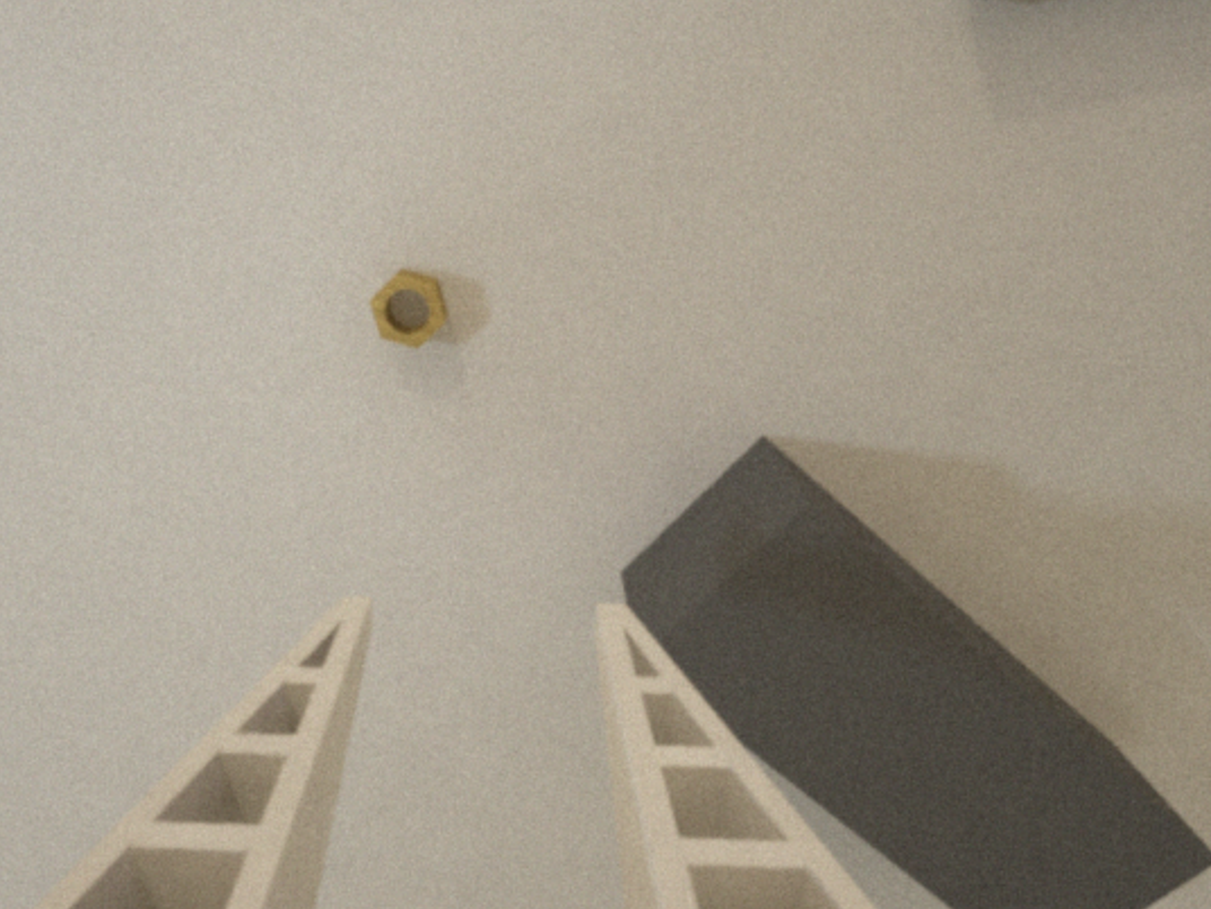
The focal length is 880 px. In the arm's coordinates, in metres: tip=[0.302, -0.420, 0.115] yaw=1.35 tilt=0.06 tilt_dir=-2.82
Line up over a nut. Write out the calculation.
Nut: pixel (391, 324)
Where the gripper would land: (502, 450)
Error right in the picture ≈ -0.021 m
Error up in the picture ≈ 0.027 m
Picture right, in the arm's axes = (cos(yaw), sin(yaw)) = (cos(1.35), sin(1.35)) = (0.219, 0.976)
Picture up, in the arm's axes = (-sin(yaw), cos(yaw)) = (-0.976, 0.219)
Move = error right * picture right + error up * picture up = -0.021 * (0.219, 0.976) + 0.027 * (-0.976, 0.219) = (-0.031, -0.015) m
Goal = tip + move = (0.302, -0.420) + (-0.031, -0.015) = (0.271, -0.435) m
Length of the move = sqrt((-0.031)^2 + (-0.015)^2) = 0.034 m
Lined up before the move (within 0.02 m)? 0.034 >= 0.02, so no
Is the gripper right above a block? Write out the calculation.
Block: pixel (904, 715)
Where the gripper would land: (502, 450)
Error right in the picture ≈ 0.074 m
Error up in the picture ≈ -0.037 m
Picture right, in the arm's axes = (cos(yaw), sin(yaw)) = (cos(1.35), sin(1.35)) = (0.219, 0.976)
Picture up, in the arm's axes = (-sin(yaw), cos(yaw)) = (-0.976, 0.219)
Move = error right * picture right + error up * picture up = 0.074 * (0.219, 0.976) + (-0.037) * (-0.976, 0.219) = (0.052, 0.064) m
Goal = tip + move = (0.302, -0.420) + (0.052, 0.064) = (0.354, -0.356) m
Length of the move = sqrt(0.052^2 + 0.064^2) = 0.082 m
Lined up (within 0.02 m)? 0.082 >= 0.02, so no
